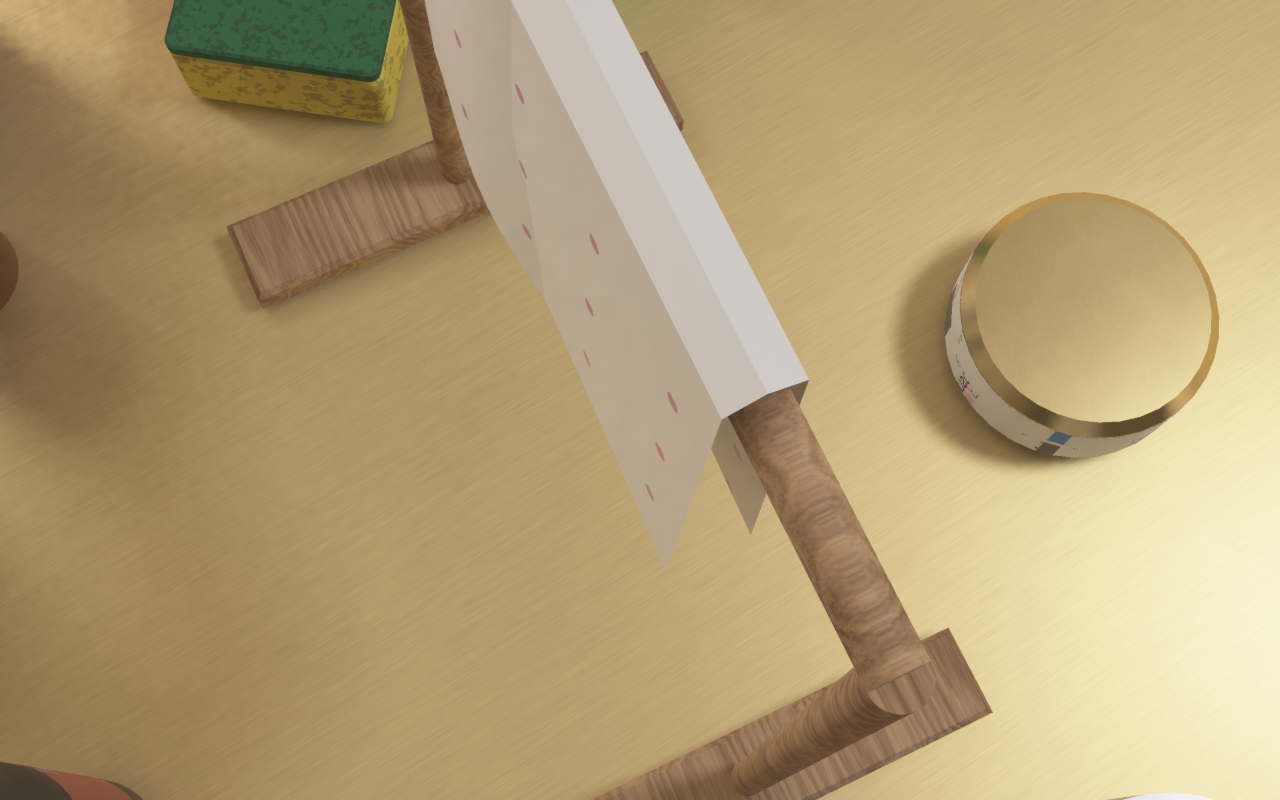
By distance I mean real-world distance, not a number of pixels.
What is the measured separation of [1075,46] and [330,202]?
0.901 feet

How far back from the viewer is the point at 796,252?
572mm

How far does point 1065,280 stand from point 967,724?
0.15 m

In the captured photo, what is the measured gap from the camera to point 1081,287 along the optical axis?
533 mm

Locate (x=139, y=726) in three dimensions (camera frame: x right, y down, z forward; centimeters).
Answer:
(-16.1, 10.5, 52.3)

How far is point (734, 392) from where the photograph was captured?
0.24 metres

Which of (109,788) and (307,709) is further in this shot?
(307,709)

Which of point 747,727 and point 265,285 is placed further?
point 265,285

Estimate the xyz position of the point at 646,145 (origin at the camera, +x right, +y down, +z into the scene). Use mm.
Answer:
(1, -40, 254)

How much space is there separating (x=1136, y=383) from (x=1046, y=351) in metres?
0.03

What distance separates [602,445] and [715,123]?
0.412 feet

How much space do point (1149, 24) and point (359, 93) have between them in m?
0.29

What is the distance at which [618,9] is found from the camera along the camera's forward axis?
597mm

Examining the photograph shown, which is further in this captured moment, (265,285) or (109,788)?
(265,285)

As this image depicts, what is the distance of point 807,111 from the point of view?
58.7 centimetres

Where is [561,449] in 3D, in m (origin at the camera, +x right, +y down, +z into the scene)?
(-0.026, 0.017, 0.551)

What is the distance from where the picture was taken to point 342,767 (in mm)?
521

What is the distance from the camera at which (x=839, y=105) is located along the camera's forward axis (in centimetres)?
58.8

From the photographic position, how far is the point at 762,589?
0.54 metres

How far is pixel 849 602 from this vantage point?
23.8 cm

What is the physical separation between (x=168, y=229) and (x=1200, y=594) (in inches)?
14.69

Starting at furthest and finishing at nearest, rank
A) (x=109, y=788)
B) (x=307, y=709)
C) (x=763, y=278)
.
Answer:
(x=763, y=278)
(x=307, y=709)
(x=109, y=788)

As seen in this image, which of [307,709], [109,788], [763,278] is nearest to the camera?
[109,788]
